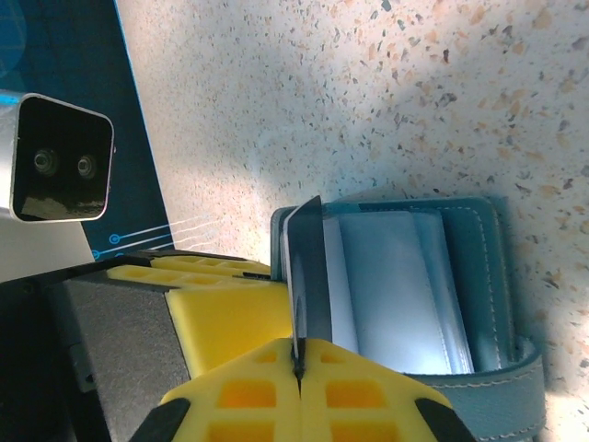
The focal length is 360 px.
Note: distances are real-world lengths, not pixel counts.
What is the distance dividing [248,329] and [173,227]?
0.51 meters

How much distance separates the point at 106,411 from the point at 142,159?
59.8cm

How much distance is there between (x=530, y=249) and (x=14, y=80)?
2.263 feet

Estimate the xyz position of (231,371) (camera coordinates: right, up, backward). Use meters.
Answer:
(-0.013, -0.029, -0.072)

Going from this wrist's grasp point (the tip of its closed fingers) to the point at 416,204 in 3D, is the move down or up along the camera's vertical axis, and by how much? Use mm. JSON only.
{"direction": "up", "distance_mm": 41}

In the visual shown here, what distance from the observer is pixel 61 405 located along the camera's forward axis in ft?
0.39

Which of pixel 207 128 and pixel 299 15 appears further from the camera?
pixel 207 128

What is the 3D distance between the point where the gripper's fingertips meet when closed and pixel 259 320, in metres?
0.02

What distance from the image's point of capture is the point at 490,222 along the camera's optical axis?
99 mm

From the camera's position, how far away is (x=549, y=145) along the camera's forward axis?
0.282 ft

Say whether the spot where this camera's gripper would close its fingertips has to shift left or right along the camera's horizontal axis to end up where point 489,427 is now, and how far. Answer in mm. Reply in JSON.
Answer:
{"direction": "right", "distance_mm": 48}

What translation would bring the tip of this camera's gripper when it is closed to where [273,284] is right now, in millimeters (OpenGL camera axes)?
(-9, 15, -25)

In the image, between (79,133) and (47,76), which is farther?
(47,76)

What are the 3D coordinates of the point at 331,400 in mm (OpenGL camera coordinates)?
(7, -34, -69)

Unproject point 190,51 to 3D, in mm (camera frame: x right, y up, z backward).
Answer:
(-86, 141, -291)

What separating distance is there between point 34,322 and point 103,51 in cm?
60.9

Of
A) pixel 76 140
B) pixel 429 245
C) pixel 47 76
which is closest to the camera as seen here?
pixel 429 245

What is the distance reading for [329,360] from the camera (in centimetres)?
7.7

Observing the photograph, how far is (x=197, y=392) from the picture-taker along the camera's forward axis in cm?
6.4

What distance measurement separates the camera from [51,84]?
21.92 inches

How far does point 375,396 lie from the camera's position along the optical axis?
6.7 cm

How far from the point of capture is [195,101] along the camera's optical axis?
314mm

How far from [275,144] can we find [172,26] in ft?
0.64

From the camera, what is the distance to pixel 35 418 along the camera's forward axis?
0.363 ft

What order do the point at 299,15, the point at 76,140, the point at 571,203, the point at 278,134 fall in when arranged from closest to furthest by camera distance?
1. the point at 571,203
2. the point at 76,140
3. the point at 299,15
4. the point at 278,134

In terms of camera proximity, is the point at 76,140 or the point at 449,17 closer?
the point at 449,17

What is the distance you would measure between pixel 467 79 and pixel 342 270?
0.07 meters
